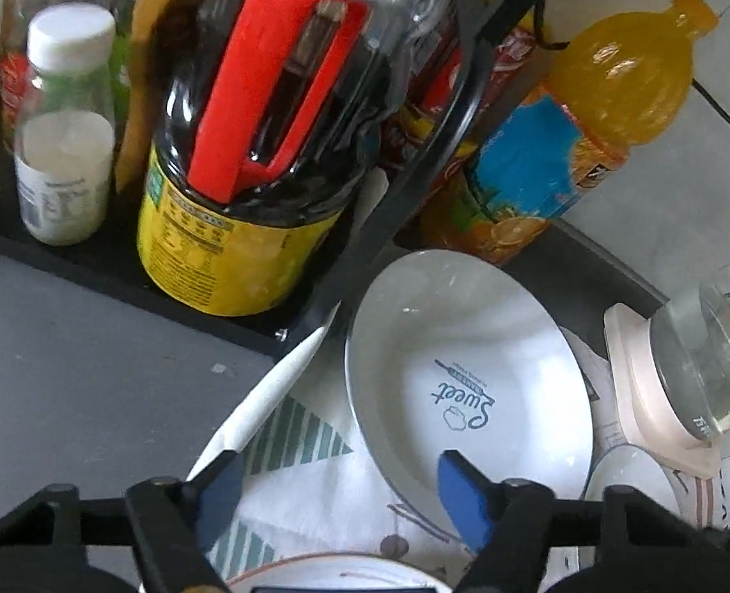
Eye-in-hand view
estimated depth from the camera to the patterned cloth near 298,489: 0.225 metres
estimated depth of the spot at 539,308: 0.339 metres
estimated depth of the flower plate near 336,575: 0.191 metres
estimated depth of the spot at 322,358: 0.273 metres
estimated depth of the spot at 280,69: 0.135 metres
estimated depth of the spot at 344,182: 0.186 metres
